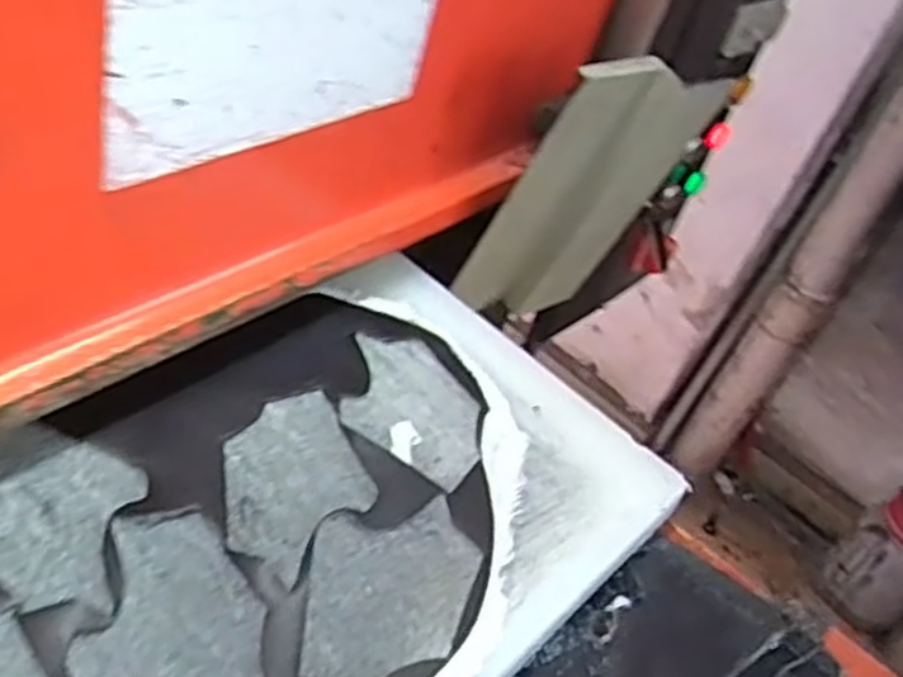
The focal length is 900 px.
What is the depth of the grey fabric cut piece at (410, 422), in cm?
65.6
